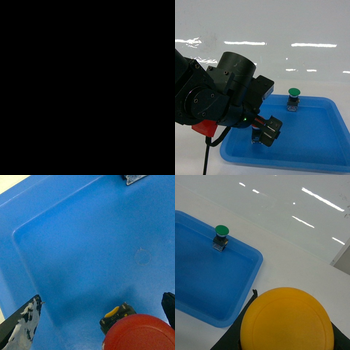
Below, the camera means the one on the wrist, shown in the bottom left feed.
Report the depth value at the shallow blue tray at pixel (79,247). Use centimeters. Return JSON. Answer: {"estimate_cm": 15.5}
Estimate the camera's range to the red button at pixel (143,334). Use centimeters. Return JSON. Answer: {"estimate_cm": 6.4}
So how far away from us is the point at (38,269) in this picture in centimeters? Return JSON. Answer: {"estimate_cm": 15.6}
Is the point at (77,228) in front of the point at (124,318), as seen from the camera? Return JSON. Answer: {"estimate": false}
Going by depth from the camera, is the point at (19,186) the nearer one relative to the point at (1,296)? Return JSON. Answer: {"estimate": false}
